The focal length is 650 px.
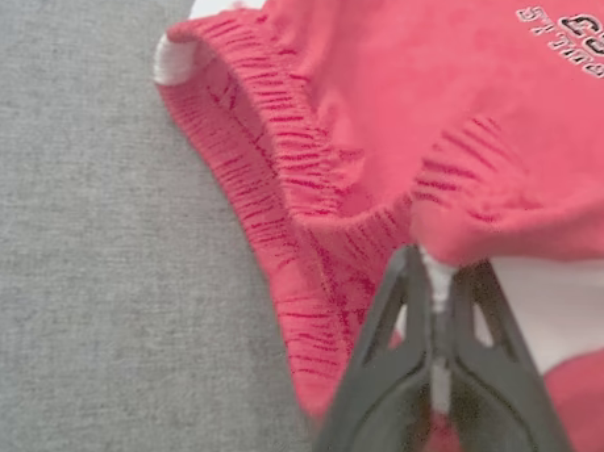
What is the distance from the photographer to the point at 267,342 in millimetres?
194

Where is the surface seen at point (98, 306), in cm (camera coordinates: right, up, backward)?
(-5.4, -2.2, -18.9)

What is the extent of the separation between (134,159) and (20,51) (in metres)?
0.055

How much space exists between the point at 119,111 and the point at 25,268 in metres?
0.061

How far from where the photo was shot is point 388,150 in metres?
0.187

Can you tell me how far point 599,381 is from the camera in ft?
0.387

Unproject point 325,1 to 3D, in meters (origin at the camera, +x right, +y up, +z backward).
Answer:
(0.009, 0.079, -0.227)

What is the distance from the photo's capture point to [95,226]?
0.200 meters

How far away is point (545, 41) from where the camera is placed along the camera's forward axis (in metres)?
0.263

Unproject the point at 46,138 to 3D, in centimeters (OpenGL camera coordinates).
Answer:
(-7.5, 2.7, -21.2)

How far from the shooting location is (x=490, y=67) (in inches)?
9.06

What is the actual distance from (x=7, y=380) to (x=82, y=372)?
17 mm

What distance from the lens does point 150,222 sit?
205 millimetres

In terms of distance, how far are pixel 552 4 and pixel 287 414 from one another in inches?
9.35

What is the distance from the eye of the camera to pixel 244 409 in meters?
0.184

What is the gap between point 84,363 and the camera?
181 mm
